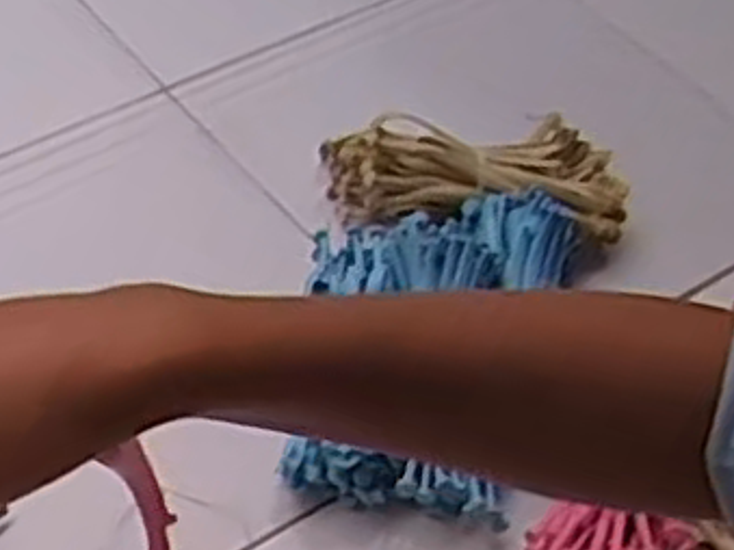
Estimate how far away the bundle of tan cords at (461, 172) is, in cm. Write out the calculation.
Edges: (321, 163), (627, 185)
True size ≈ 23.4 cm
Size in the image = sqrt((627 - 321)^2 + (185 - 163)^2) = 307 px
Focal length ≈ 1290 px
Depth = focal length * true size / size in the image = 1290 * 23.4 / 307 = 98.3 cm
